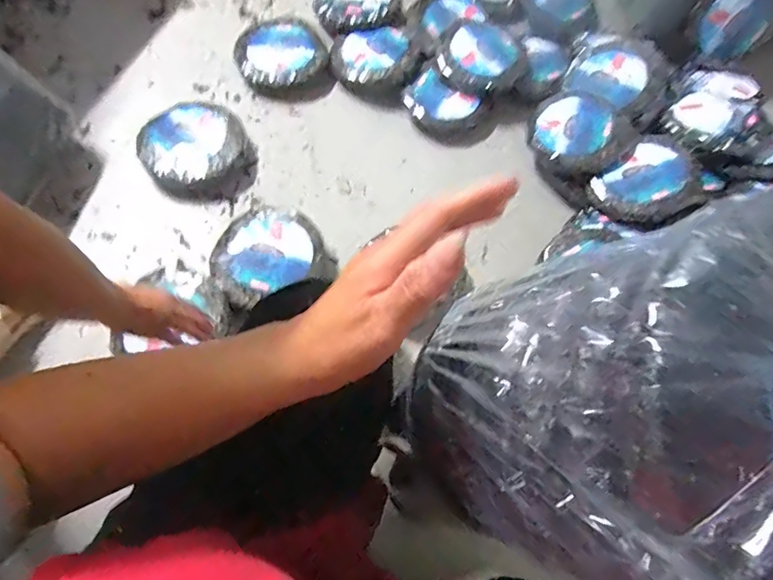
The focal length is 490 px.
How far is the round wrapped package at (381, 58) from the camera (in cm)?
112.9
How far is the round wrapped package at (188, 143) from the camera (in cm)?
101.1
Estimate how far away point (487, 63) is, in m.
1.09
